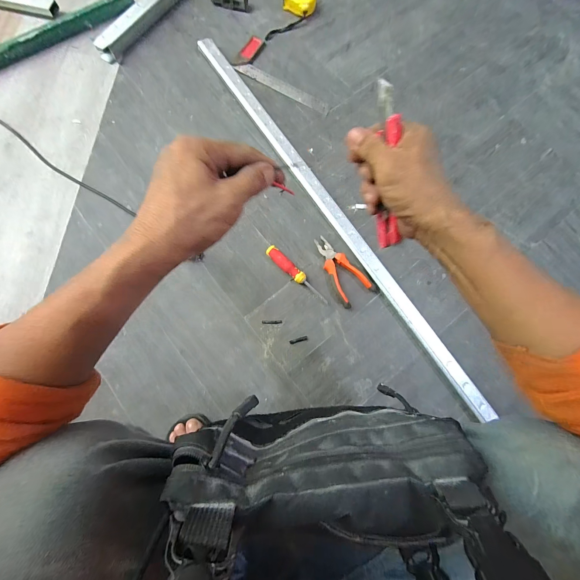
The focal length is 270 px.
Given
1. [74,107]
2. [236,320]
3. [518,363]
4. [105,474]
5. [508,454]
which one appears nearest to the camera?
[105,474]

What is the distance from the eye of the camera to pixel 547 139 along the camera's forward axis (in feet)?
2.325

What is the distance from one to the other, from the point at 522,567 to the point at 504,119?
3.145 feet

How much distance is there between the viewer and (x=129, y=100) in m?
0.714

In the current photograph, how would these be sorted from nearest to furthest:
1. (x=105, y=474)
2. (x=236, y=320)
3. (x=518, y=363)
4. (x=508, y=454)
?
(x=105, y=474) → (x=508, y=454) → (x=518, y=363) → (x=236, y=320)

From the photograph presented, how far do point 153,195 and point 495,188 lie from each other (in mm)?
808

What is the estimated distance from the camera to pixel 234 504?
6.01 inches

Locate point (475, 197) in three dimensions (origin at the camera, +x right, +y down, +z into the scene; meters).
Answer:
(0.469, -0.235, 0.681)

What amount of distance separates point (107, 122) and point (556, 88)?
1.213m

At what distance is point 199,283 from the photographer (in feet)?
1.991

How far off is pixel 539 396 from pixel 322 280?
432 millimetres

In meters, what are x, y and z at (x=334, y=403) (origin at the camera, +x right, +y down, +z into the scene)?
(0.096, 0.242, 0.575)

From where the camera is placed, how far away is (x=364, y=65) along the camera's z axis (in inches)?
29.57

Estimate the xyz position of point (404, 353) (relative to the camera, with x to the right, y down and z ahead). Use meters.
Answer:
(0.254, 0.141, 0.598)

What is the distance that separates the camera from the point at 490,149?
0.700 metres

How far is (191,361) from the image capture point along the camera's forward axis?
1.908 feet

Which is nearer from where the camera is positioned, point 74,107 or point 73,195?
point 73,195

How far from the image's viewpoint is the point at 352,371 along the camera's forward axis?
23.12 inches

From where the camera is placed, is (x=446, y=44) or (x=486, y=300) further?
(x=446, y=44)

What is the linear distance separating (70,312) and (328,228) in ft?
1.819

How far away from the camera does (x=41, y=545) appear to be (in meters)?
0.139

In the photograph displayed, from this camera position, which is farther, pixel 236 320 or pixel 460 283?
pixel 236 320

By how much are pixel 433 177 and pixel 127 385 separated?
65.0cm
